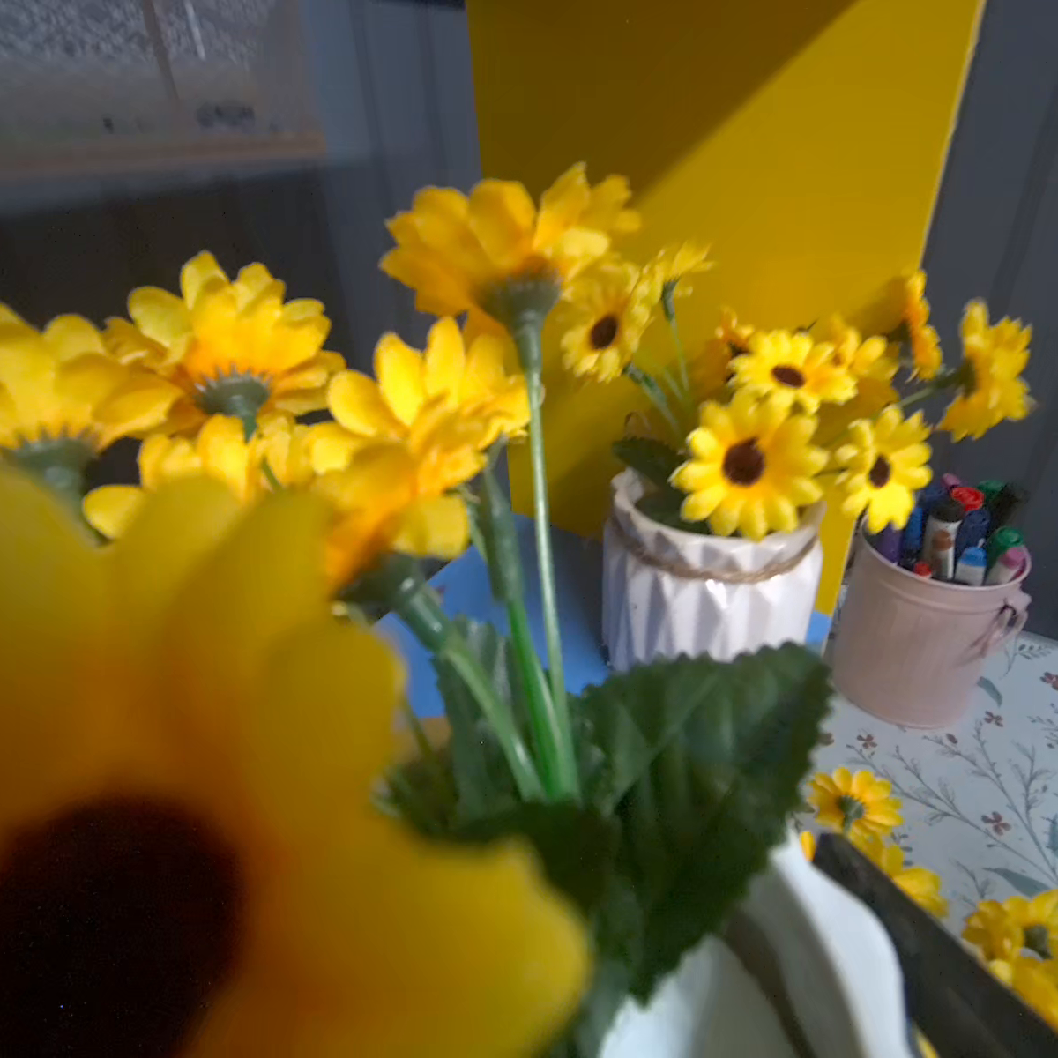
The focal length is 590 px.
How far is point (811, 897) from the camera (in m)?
0.07
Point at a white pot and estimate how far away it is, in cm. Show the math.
Location: (720, 597)
Edge pixels: (603, 567), (814, 602)
Apparent span = sqrt((814 - 603)**2 + (602 - 567)**2) = 214 px
Real span ~ 8.4 cm
Distance from the camera = focal length * real span / apparent span = 590 * 8.4 / 214 = 23.2 cm
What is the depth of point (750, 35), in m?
0.21
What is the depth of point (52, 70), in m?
0.18
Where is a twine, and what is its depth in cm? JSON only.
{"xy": [674, 567], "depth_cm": 22.4}
